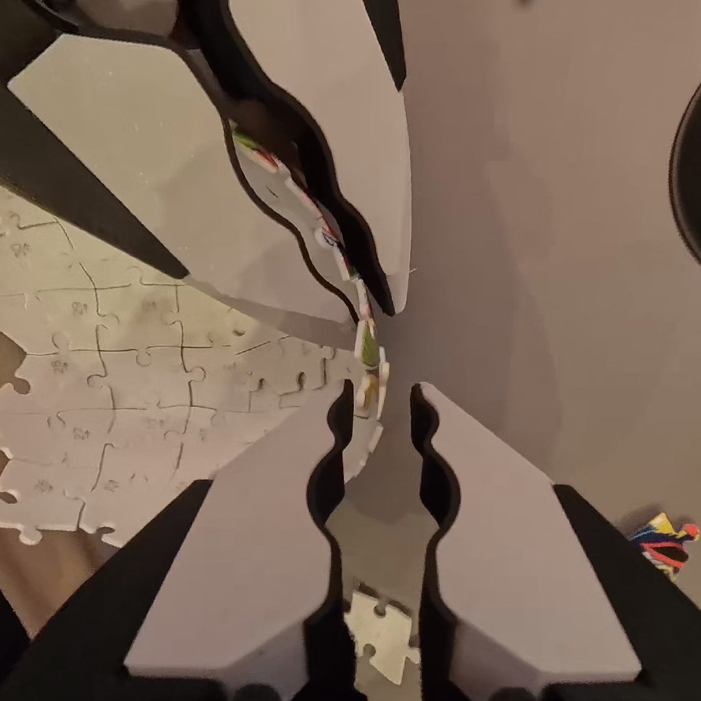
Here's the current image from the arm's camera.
<question>which is deeper pixel <138, 78> or pixel <26, 491></question>
<answer>Pixel <26, 491>.</answer>
<question>What's the camera's distance to pixel <90, 41>, in meters? Round it.</question>
<answer>Approximately 0.10 metres.</answer>
<question>Checking: how far is pixel <147, 246> from my camera right now, in meters? Round it.</question>
<answer>Approximately 0.11 metres.</answer>
<question>In this picture, how far from the camera is pixel <92, 579>, in meters? Round it.</question>
<answer>Approximately 0.07 metres.</answer>
